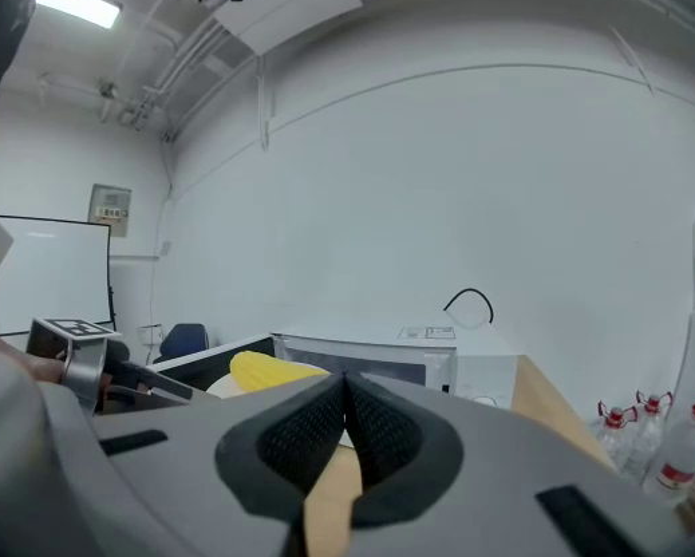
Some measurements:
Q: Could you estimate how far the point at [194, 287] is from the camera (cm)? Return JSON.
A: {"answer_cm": 145.6}
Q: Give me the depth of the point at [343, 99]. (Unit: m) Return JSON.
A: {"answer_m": 0.858}
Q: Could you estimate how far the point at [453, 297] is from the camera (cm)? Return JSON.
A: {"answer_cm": 70.1}
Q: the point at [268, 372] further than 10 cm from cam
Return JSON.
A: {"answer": true}
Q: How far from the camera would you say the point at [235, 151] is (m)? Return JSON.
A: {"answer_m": 1.212}
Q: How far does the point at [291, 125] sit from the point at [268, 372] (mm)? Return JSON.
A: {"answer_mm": 1323}
